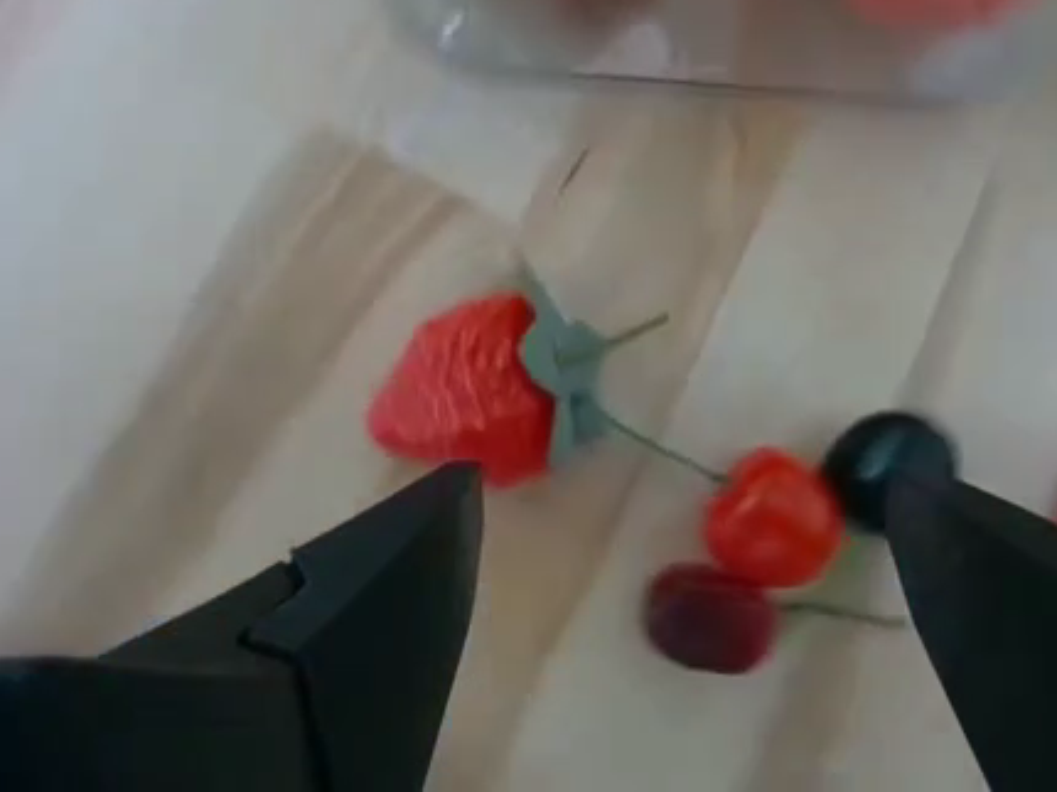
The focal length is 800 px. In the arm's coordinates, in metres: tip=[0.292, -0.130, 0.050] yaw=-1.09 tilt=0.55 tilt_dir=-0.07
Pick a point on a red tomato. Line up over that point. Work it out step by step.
Red tomato: pixel (775, 522)
Where the gripper would land: (597, 482)
Offset right in the picture ≈ 0.027 m
Offset up in the picture ≈ -0.006 m
Picture right, in the arm's axes = (cos(yaw), sin(yaw)) = (cos(-1.09), sin(-1.09)) = (0.462, -0.887)
Picture up, in the arm's axes = (-sin(yaw), cos(yaw)) = (0.887, 0.462)
Move = offset right × picture right + offset up × picture up = 0.027 × (0.462, -0.887) + (-0.006) × (0.887, 0.462) = (0.007, -0.027) m
Goal = tip + move = (0.292, -0.130) + (0.007, -0.027) = (0.299, -0.157) m
Length of the move = √(0.007² + (-0.027)²) = 0.028 m
Lined up to begin with (within 0.02 m)? 0.028 ≥ 0.02, so no
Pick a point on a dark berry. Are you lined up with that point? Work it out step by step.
Dark berry: pixel (891, 448)
Where the gripper would land: (597, 482)
Offset right in the picture ≈ 0.051 m
Offset up in the picture ≈ 0.006 m
Picture right, in the arm's axes = (cos(yaw), sin(yaw)) = (cos(-1.09), sin(-1.09)) = (0.462, -0.887)
Picture up, in the arm's axes = (-sin(yaw), cos(yaw)) = (0.887, 0.462)
Move = offset right × picture right + offset up × picture up = 0.051 × (0.462, -0.887) + 0.006 × (0.887, 0.462) = (0.029, -0.042) m
Goal = tip + move = (0.292, -0.130) + (0.029, -0.042) = (0.321, -0.172) m
Length of the move = √(0.029² + (-0.042)²) = 0.051 m
Lined up (within 0.02 m)? 0.051 ≥ 0.02, so no
